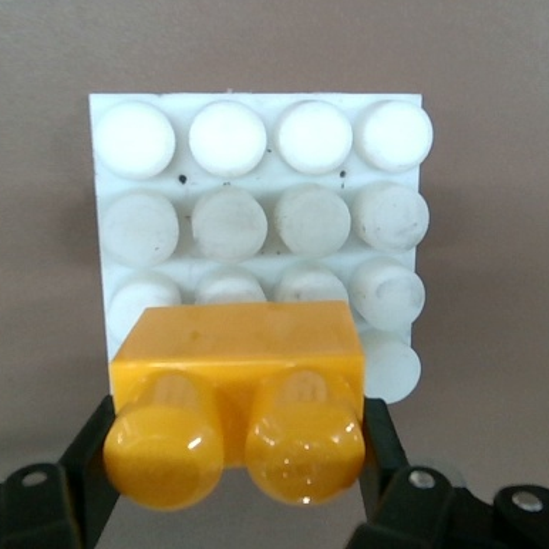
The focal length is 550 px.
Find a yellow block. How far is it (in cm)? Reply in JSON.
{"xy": [251, 384], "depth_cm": 13.6}
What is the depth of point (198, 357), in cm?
13.7
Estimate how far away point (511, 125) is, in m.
0.237
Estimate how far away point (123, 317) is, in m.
0.198
